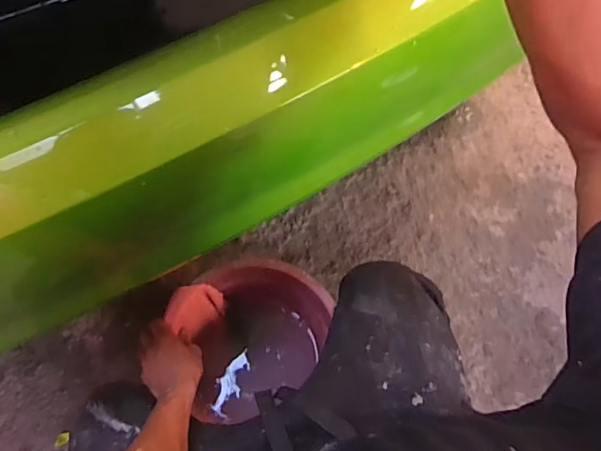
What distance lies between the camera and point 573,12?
0.27 m

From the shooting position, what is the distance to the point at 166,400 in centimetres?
60.9

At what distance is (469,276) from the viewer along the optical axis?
104.1 cm

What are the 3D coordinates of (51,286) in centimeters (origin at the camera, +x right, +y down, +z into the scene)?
(-31.4, 7.8, 60.5)

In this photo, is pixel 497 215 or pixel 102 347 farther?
pixel 497 215

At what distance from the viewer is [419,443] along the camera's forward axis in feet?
1.95

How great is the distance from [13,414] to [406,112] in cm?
85.5

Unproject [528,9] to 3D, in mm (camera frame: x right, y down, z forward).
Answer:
(126, -120, 286)

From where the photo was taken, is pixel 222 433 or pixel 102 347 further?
pixel 102 347

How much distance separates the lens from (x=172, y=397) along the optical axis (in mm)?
613

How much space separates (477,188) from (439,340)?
53.4 centimetres

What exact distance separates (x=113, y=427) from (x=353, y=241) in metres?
0.60

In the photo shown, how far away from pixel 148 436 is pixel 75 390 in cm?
47.0

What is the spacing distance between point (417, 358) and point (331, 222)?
449 mm

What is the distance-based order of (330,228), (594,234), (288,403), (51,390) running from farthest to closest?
(330,228) → (51,390) → (288,403) → (594,234)

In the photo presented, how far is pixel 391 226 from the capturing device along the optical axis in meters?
1.07

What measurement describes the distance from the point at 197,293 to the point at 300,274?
166 mm

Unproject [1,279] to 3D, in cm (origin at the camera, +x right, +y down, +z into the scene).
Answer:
(-35.8, 6.5, 56.8)

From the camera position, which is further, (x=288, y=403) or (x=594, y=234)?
(x=288, y=403)

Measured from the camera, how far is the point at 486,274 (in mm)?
1042

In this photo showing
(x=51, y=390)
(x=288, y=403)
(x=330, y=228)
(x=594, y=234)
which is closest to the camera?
(x=594, y=234)

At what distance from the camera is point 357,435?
60.7 centimetres

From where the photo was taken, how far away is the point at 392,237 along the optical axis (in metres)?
1.06
